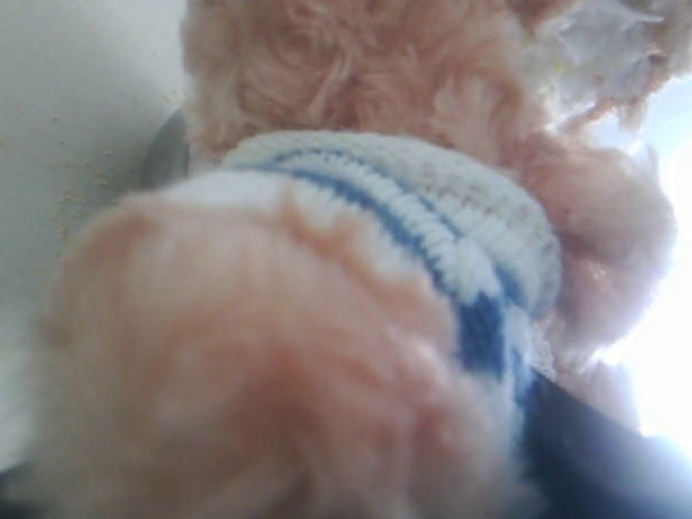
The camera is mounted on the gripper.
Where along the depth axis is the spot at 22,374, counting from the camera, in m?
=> 0.190 m.
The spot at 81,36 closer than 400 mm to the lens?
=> Yes.
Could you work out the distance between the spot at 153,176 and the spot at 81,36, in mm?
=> 65 mm.
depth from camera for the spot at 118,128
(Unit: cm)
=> 23.6 cm.
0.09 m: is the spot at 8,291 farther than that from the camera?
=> Yes.
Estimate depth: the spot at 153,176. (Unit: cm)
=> 21.7 cm.
